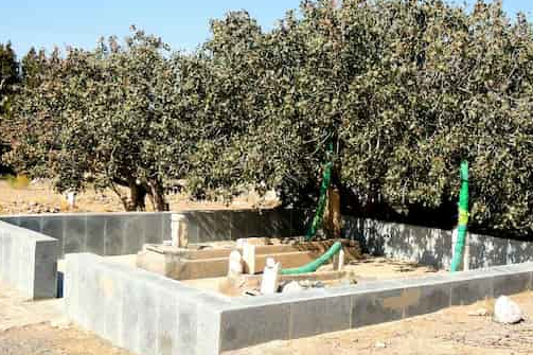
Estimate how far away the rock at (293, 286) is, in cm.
1083.2
